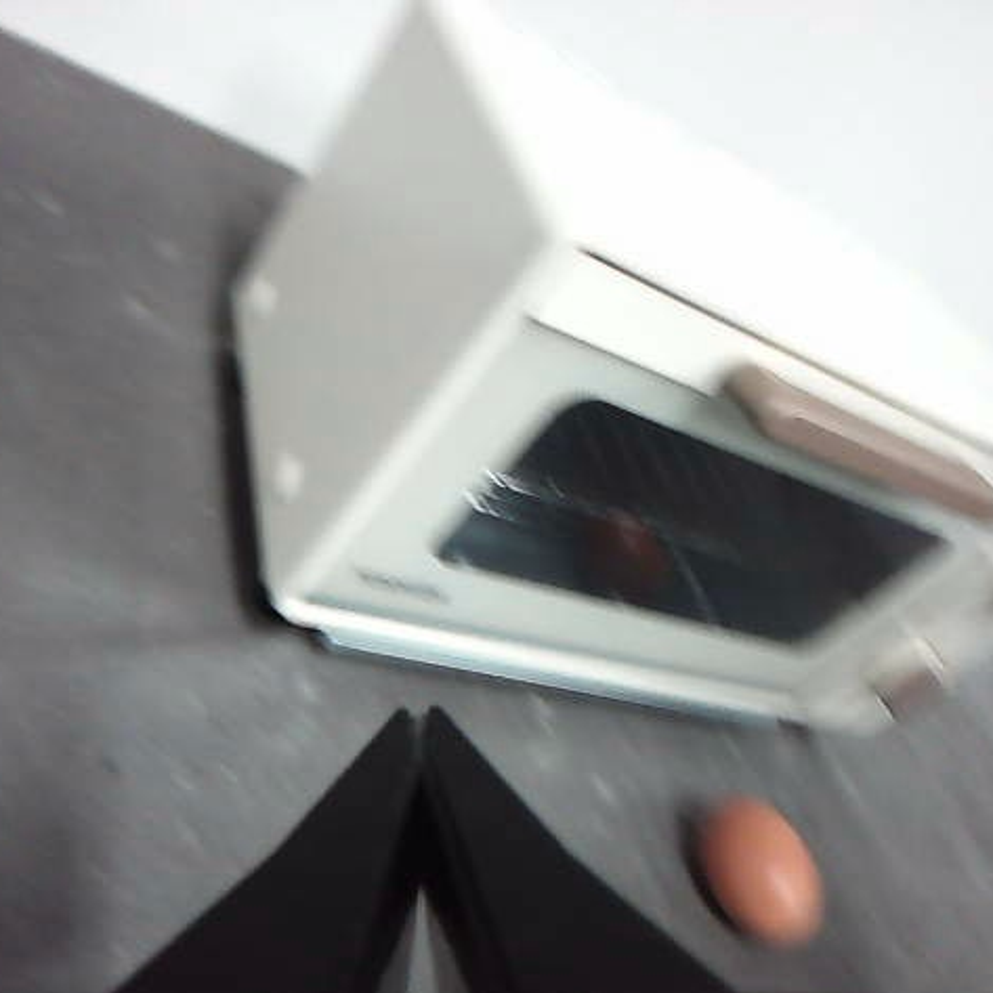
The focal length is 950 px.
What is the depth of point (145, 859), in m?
0.288
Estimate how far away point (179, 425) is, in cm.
43.3
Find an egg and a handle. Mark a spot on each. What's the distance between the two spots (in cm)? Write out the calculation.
Egg: at (756, 865), depth ≈ 39.7 cm
Handle: at (794, 418), depth ≈ 28.3 cm
Gap across the image ≈ 17.8 cm
Depth gap = 39.7 − 28.3 = 11.4 cm
Total distance = √(gap across the image² + depth gap²) = √(17.8² + 11.4²) = 21.1 cm
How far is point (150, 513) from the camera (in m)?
0.386
